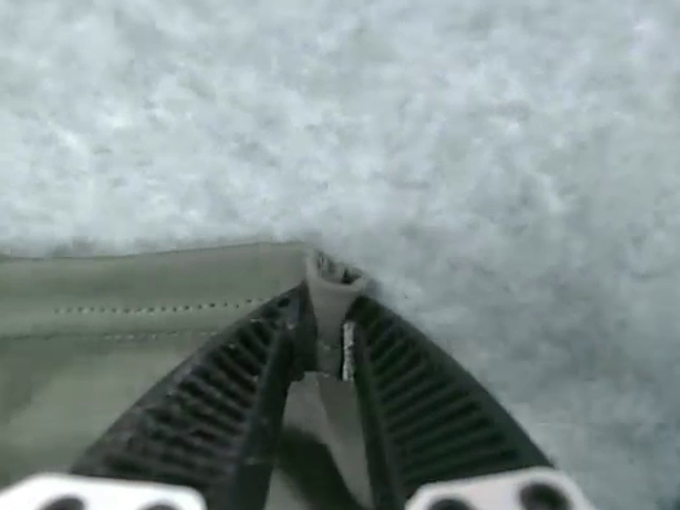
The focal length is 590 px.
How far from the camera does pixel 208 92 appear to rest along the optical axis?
11.4 centimetres

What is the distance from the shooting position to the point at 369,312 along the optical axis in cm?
12.2

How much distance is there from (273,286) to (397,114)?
43 mm

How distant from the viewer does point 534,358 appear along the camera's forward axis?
13.0 centimetres

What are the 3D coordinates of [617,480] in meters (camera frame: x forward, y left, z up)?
(0.139, -0.065, -0.053)

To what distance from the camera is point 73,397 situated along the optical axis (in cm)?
13.0

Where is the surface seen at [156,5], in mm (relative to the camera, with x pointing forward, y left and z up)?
(109, 34, 46)

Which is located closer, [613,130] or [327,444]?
[613,130]

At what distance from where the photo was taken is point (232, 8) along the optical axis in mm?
108

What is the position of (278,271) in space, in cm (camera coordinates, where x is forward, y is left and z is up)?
(12.2, 1.3, -0.3)

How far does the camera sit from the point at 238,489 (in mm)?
87

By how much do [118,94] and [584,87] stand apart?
0.293 ft

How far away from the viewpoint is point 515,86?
110 mm

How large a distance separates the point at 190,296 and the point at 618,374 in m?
0.094

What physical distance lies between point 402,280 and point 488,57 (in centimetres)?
4.8

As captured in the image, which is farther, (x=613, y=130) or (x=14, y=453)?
(x=14, y=453)

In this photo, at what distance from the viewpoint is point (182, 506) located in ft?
0.246

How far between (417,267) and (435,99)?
35 millimetres

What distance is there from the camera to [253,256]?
0.121 meters
